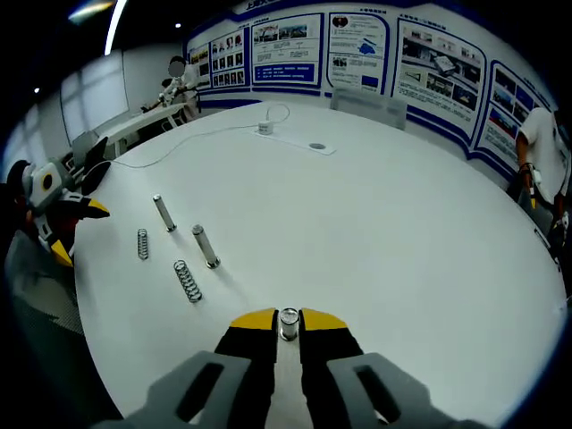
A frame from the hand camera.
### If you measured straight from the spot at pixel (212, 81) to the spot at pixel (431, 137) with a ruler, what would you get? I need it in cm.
375.3 cm.

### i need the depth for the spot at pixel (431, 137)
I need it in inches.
54.9 in.

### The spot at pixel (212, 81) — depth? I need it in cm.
272.5 cm.

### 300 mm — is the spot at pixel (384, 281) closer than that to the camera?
Yes.

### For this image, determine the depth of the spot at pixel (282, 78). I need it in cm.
200.5 cm.

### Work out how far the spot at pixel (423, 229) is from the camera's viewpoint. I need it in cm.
24.7 cm.

